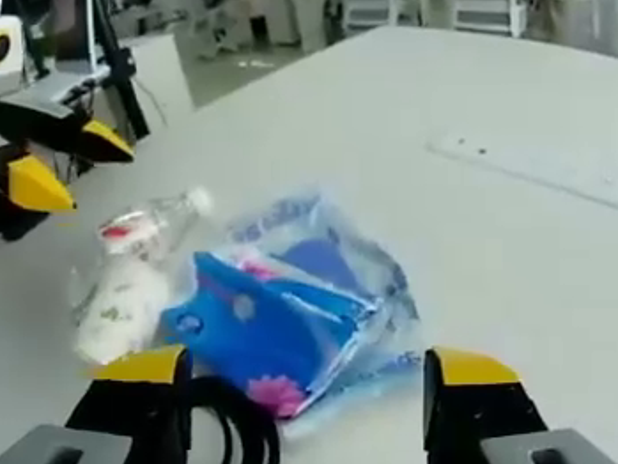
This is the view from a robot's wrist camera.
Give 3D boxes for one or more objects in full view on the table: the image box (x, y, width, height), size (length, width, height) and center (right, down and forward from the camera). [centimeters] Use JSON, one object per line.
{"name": "blue plastic package", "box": [161, 193, 262, 241], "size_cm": [20.1, 17.1, 5.0], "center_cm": [-0.6, 3.9, 26.8]}

